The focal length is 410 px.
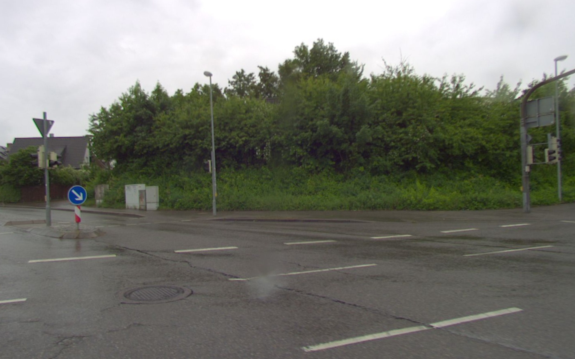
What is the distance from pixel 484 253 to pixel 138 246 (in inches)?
327

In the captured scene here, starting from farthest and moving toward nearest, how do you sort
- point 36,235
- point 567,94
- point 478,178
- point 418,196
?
point 567,94 > point 478,178 > point 418,196 > point 36,235

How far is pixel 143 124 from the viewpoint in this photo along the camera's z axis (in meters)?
31.0

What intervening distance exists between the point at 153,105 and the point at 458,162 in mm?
21607

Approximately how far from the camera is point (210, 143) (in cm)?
2644

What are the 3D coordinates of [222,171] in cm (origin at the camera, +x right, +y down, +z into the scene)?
(-433, -54, 2682)

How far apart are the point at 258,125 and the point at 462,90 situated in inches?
646

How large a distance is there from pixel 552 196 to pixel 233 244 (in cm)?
2108

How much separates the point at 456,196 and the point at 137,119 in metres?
22.8

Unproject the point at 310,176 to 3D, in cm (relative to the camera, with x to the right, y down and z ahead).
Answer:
(137, -16, 2572)

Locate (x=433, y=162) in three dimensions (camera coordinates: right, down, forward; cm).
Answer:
(903, -101, 2637)

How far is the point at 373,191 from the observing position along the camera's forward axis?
869 inches

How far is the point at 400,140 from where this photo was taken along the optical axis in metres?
26.0

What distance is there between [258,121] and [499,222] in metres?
14.9

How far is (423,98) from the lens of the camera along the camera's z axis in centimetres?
2557

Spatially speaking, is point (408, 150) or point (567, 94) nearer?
point (408, 150)

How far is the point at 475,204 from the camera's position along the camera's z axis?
855 inches

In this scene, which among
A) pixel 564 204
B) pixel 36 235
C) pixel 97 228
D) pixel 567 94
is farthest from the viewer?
pixel 567 94

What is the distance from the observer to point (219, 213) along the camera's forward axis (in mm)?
22514

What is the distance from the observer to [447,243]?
11149 mm

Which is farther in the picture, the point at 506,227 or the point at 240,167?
the point at 240,167

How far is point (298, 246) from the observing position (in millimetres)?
10497

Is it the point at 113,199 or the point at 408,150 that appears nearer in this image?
the point at 408,150
